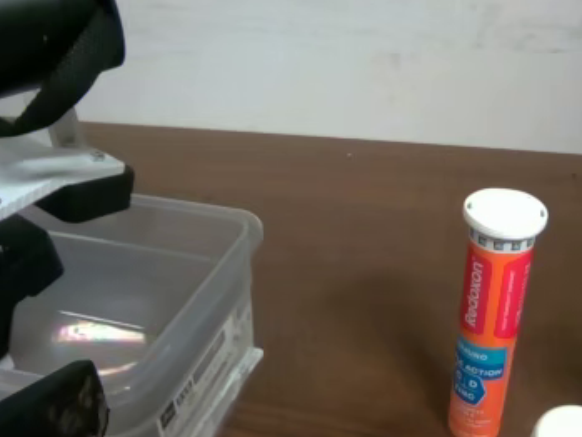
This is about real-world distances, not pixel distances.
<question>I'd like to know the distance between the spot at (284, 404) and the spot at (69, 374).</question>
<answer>24.1 centimeters</answer>
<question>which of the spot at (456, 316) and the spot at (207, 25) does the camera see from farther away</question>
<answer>The spot at (207, 25)</answer>
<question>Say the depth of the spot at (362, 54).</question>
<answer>56.5 centimeters</answer>
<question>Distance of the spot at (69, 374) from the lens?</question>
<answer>8.5 centimeters</answer>
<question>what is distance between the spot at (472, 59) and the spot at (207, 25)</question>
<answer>29.0 centimeters</answer>
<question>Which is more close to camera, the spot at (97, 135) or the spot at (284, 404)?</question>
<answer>The spot at (284, 404)</answer>
